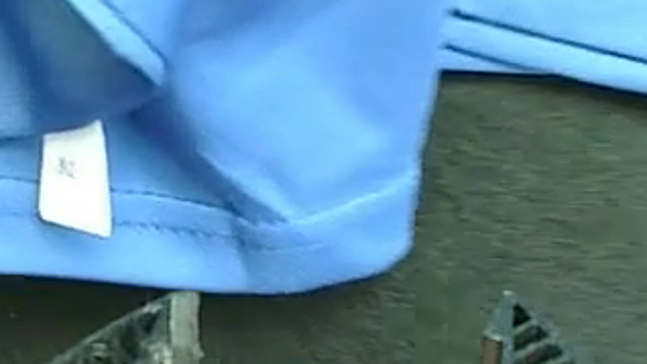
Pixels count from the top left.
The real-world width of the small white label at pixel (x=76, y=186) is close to 1.1 cm.
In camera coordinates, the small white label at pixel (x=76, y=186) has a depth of 14.7 cm.
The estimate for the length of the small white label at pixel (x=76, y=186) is 1.6 cm.
